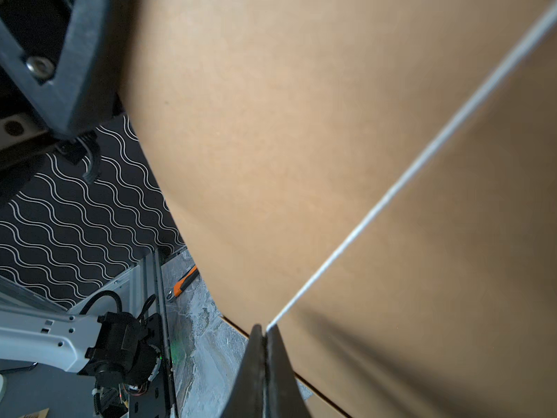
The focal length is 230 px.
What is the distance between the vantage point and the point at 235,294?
0.551ft

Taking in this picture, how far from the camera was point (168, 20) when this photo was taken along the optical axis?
0.196ft

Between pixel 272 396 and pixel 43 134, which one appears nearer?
pixel 272 396

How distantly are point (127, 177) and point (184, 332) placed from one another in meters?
0.359

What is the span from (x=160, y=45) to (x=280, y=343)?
96 millimetres

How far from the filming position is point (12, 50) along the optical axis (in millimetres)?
71

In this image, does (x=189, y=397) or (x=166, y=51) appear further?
(x=189, y=397)

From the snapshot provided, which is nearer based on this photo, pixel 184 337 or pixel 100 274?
pixel 184 337

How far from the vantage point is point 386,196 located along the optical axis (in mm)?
56

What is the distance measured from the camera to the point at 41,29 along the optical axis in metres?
0.073

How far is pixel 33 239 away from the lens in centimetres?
50.5

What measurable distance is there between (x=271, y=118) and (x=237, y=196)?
1.50 inches

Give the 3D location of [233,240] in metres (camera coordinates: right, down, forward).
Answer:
(-0.023, 0.015, 0.119)

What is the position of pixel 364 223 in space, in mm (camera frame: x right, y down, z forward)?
(23, 4, 66)

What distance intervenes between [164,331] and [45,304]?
0.368m

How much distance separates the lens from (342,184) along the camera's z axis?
6.3 cm

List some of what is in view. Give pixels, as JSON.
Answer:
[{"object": "string", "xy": [412, 173]}]

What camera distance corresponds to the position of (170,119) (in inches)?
3.29
